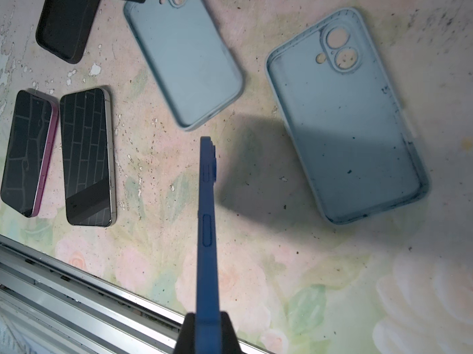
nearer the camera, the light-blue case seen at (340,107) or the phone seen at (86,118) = light-blue case
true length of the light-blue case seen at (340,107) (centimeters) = 15
